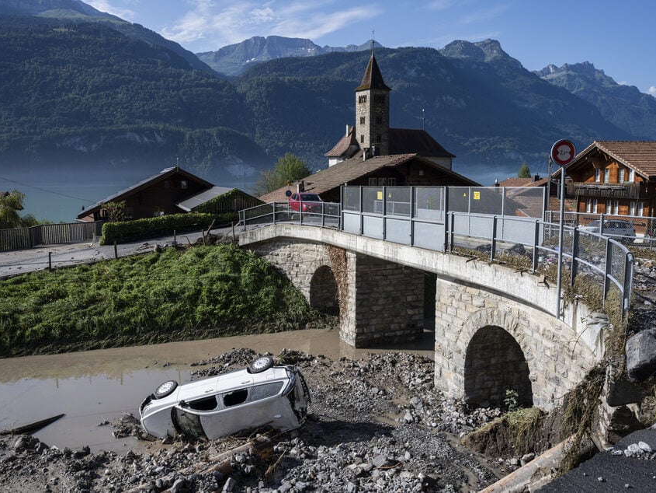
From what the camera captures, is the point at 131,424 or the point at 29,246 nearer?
the point at 131,424

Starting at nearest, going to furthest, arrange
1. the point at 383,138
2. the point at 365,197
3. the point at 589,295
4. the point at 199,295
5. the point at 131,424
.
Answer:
the point at 589,295 < the point at 131,424 < the point at 365,197 < the point at 199,295 < the point at 383,138

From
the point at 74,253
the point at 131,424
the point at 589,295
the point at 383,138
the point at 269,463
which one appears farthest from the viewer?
the point at 383,138

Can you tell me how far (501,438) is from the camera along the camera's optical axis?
10573 mm

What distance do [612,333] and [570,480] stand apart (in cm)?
213

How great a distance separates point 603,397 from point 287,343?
15.6 metres

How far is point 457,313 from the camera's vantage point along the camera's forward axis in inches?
517

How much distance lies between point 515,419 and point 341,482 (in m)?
3.82

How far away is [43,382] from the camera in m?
17.4

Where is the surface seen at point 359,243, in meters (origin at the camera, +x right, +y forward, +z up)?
(1.03, 17.50, 0.09)

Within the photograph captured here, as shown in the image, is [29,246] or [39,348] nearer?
[39,348]

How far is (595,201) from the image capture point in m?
32.8

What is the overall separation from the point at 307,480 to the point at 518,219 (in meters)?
6.32

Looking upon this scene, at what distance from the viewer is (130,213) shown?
3586 centimetres

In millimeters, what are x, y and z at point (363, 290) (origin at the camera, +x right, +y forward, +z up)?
(1298, 19154, -1593)

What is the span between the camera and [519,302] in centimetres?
1081

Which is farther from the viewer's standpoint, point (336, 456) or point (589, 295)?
point (336, 456)

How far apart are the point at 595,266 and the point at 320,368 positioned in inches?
444

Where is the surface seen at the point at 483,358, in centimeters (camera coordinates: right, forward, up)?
(388, 1316, -280)

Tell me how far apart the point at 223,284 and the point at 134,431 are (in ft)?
36.4

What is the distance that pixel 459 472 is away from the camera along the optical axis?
9.86 meters

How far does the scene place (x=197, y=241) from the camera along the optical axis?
1102 inches

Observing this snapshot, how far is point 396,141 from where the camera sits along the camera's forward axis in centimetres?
7361
